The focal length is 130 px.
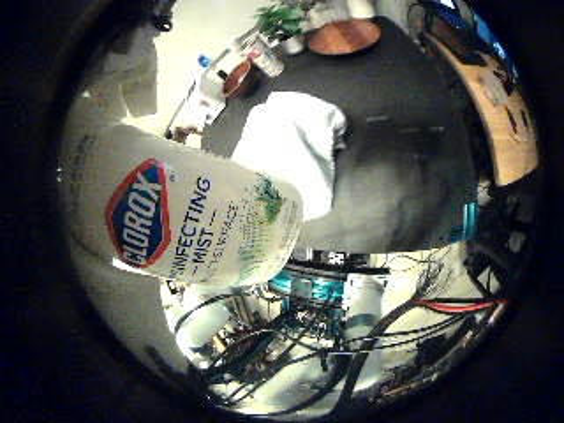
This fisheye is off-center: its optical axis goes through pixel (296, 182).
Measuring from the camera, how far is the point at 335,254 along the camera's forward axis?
411mm

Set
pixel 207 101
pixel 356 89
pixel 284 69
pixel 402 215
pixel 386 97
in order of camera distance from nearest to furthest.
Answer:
1. pixel 402 215
2. pixel 386 97
3. pixel 356 89
4. pixel 284 69
5. pixel 207 101

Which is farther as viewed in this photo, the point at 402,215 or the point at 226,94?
the point at 226,94

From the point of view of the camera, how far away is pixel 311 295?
14.89 inches

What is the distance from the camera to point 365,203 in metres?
0.278

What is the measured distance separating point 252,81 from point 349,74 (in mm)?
388

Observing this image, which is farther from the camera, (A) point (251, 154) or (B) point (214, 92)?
(B) point (214, 92)

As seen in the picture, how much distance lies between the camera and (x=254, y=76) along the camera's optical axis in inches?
17.65

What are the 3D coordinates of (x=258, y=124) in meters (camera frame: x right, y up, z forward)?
(-0.141, 0.189, 0.426)

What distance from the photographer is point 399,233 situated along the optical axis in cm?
23.5

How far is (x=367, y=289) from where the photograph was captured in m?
0.291

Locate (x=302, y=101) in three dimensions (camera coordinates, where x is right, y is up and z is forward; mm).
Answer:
(10, 222, 345)

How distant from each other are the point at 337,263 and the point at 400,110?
0.508 metres

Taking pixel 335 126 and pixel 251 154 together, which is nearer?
pixel 335 126

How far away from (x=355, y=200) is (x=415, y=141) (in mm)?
200

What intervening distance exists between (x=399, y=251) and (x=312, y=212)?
0.751 ft

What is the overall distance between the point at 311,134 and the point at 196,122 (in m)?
1.454

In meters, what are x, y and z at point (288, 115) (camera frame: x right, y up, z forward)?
(-0.025, 0.148, 0.289)

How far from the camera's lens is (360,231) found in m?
0.276

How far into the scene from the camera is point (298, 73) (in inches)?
15.70

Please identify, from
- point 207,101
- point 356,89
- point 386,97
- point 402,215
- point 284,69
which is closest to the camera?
point 402,215

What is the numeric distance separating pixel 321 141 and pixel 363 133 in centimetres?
11.4

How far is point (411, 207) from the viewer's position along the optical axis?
0.229 meters
